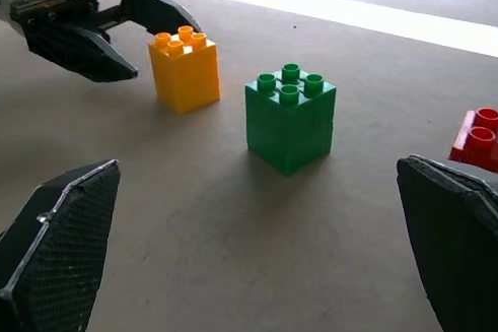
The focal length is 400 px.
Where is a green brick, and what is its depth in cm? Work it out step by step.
Position in the image: (290, 114)
Opposite edges: (246, 119), (332, 119)
Apparent size = 332 − 246 = 86 px
Real size ≈ 4.2 cm
Depth = focal length × real size ÷ apparent size = 400 × 4.2 ÷ 86 = 19.5 cm
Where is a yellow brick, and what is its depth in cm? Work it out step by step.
Position in the image: (185, 56)
Opposite edges: (179, 29), (194, 109)
Apparent size = √((194 − 179)² + (109 − 29)²) = 81 px
Real size ≈ 4.9 cm
Depth = focal length × real size ÷ apparent size = 400 × 4.9 ÷ 81 = 24.2 cm
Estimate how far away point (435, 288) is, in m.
0.080
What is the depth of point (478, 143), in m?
0.146
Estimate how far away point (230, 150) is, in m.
0.214
